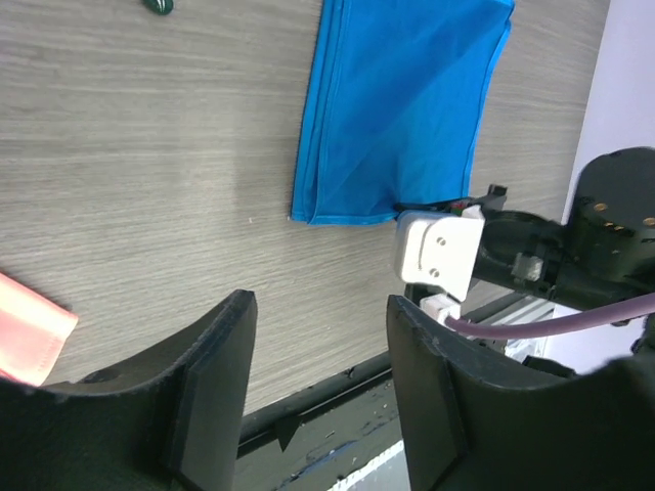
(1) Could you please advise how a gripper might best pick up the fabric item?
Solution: Pinch a fold and lift gently.
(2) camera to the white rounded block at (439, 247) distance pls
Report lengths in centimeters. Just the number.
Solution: 23.6
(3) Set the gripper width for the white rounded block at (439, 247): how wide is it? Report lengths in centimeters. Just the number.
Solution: 4.8
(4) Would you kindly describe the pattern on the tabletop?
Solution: The tabletop has a greyish wood-grain pattern with fine streaks.
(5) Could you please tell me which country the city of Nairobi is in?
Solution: Kenya.
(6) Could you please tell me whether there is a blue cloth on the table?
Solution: Yes, there is.
